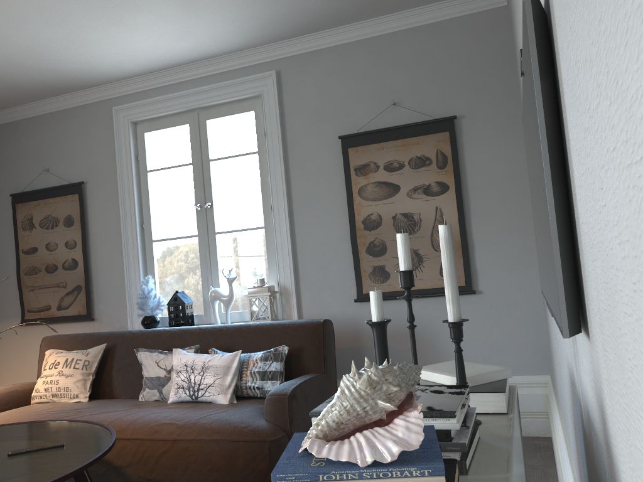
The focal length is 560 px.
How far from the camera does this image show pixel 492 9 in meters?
3.51

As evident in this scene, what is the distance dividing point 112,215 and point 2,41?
1.47 m

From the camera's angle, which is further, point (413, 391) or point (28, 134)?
point (28, 134)

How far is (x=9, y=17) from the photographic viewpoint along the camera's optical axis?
323 cm

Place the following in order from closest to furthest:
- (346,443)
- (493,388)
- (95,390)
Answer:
(346,443) < (493,388) < (95,390)

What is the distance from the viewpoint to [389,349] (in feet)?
12.1

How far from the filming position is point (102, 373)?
145 inches

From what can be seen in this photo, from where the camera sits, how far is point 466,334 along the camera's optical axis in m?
3.52

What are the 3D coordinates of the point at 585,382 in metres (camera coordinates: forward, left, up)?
(1.08, -0.51, -0.28)

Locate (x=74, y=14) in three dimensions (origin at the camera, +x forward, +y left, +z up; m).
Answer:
(3.27, 1.45, 1.31)

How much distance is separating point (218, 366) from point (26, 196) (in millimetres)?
2751

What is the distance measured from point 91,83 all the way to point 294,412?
3.14 m

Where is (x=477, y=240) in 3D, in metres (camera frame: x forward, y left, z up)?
(3.51, -0.98, -0.02)

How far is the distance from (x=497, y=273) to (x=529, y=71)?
2.55 meters

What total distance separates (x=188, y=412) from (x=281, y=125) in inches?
81.6

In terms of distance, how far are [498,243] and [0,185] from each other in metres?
4.21

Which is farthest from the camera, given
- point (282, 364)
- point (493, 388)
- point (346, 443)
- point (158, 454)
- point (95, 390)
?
point (95, 390)

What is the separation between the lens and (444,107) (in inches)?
142

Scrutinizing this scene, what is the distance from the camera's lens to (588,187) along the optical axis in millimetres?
707

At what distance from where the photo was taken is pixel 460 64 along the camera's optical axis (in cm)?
357

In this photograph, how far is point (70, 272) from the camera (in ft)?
15.0

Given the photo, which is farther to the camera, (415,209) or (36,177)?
(36,177)
